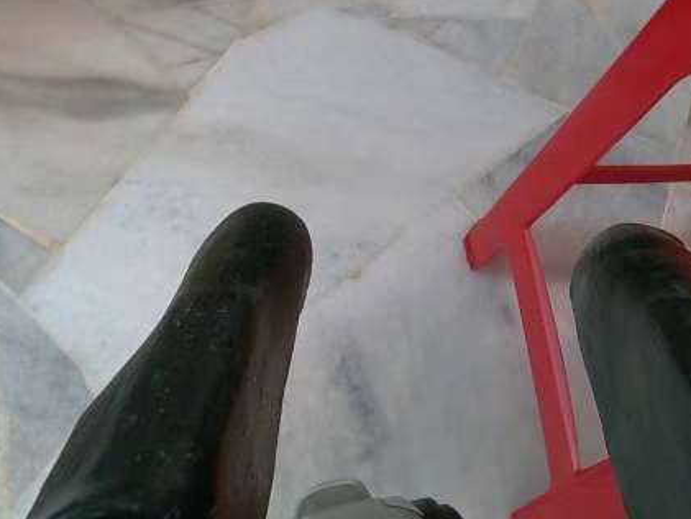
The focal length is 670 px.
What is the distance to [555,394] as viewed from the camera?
0.50 metres

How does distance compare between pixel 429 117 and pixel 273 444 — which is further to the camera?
pixel 429 117

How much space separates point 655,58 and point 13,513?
59.4cm

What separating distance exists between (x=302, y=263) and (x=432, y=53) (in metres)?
0.75

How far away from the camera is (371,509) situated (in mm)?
275

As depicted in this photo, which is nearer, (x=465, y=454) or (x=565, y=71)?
(x=465, y=454)

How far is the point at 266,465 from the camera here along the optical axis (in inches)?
3.27

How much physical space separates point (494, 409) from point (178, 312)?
0.58 meters

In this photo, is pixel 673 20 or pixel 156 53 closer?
pixel 673 20

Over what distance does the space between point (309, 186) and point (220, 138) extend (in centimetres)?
11.4

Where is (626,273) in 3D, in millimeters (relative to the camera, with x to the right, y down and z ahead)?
(38, 2, 86)

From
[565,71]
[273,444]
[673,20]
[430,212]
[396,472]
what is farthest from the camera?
[565,71]

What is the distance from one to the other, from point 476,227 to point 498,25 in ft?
1.06

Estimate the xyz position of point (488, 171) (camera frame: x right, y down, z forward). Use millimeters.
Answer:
(160, -98, 727)

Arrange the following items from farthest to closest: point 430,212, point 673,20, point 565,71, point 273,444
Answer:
1. point 565,71
2. point 430,212
3. point 673,20
4. point 273,444

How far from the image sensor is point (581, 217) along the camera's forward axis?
702 millimetres

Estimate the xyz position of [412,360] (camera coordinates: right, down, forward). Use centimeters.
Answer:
(6.5, 9.7, 63.4)

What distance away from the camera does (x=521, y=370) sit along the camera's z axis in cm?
63.4

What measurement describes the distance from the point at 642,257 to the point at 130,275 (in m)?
0.62

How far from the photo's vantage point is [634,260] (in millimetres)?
88

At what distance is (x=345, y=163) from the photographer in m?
0.72

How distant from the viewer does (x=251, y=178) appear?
2.329 ft

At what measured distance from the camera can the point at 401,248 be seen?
0.68 metres
